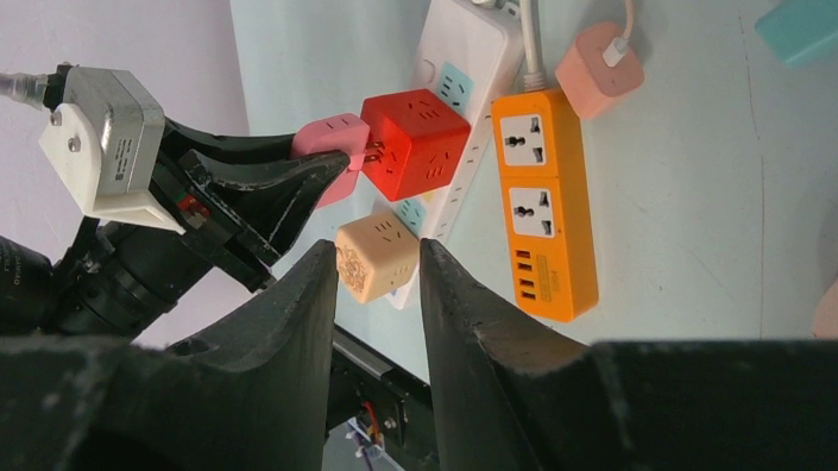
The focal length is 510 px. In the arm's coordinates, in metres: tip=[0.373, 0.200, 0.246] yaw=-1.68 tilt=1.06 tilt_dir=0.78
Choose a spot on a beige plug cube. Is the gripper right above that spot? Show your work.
Beige plug cube: pixel (377, 244)
Spot straight below the gripper: (718, 144)
Error right in the image ≈ -0.218 m
Error up in the image ≈ -0.119 m
Image right, in the arm's axes = (cos(yaw), sin(yaw)) = (cos(-1.68), sin(-1.68)) = (-0.109, -0.994)
Image up, in the arm's axes = (-sin(yaw), cos(yaw)) = (0.994, -0.109)
Move = error right × image right + error up × image up = -0.218 × (-0.109, -0.994) + (-0.119) × (0.994, -0.109) = (-0.095, 0.230) m
Goal = tip + move = (0.373, 0.200) + (-0.095, 0.230) = (0.278, 0.430) m
Length of the move = √((-0.095)² + 0.230²) = 0.249 m
Lined up (within 0.02 m)? 0.249 ≥ 0.02, so no
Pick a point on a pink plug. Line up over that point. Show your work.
Pink plug: pixel (339, 132)
Spot straight below the gripper: (718, 144)
Error right in the image ≈ -0.164 m
Error up in the image ≈ -0.004 m
Image right, in the arm's axes = (cos(yaw), sin(yaw)) = (cos(-1.68), sin(-1.68)) = (-0.109, -0.994)
Image up, in the arm's axes = (-sin(yaw), cos(yaw)) = (0.994, -0.109)
Move = error right × image right + error up × image up = -0.164 × (-0.109, -0.994) + (-0.004) × (0.994, -0.109) = (0.014, 0.163) m
Goal = tip + move = (0.373, 0.200) + (0.014, 0.163) = (0.387, 0.363) m
Length of the move = √(0.014² + 0.163²) = 0.164 m
Lined up already (within 0.02 m)? 0.164 ≥ 0.02, so no
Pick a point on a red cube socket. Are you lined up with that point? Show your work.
Red cube socket: pixel (419, 131)
Spot straight below the gripper: (718, 144)
Error right in the image ≈ -0.157 m
Error up in the image ≈ -0.009 m (measured in the arm's xy plane; from this camera angle, the point appears above the landing spot)
Image right, in the arm's axes = (cos(yaw), sin(yaw)) = (cos(-1.68), sin(-1.68)) = (-0.109, -0.994)
Image up, in the arm's axes = (-sin(yaw), cos(yaw)) = (0.994, -0.109)
Move = error right × image right + error up × image up = -0.157 × (-0.109, -0.994) + (-0.009) × (0.994, -0.109) = (0.008, 0.157) m
Goal = tip + move = (0.373, 0.200) + (0.008, 0.157) = (0.381, 0.357) m
Length of the move = √(0.008² + 0.157²) = 0.157 m
Lined up (within 0.02 m)? 0.157 ≥ 0.02, so no
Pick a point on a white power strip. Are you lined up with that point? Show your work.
White power strip: pixel (468, 61)
Spot straight below the gripper: (718, 144)
Error right in the image ≈ -0.156 m
Error up in the image ≈ 0.037 m
Image right, in the arm's axes = (cos(yaw), sin(yaw)) = (cos(-1.68), sin(-1.68)) = (-0.109, -0.994)
Image up, in the arm's axes = (-sin(yaw), cos(yaw)) = (0.994, -0.109)
Move = error right × image right + error up × image up = -0.156 × (-0.109, -0.994) + 0.037 × (0.994, -0.109) = (0.054, 0.151) m
Goal = tip + move = (0.373, 0.200) + (0.054, 0.151) = (0.427, 0.351) m
Length of the move = √(0.054² + 0.151²) = 0.160 m
Lined up (within 0.02 m)? 0.160 ≥ 0.02, so no
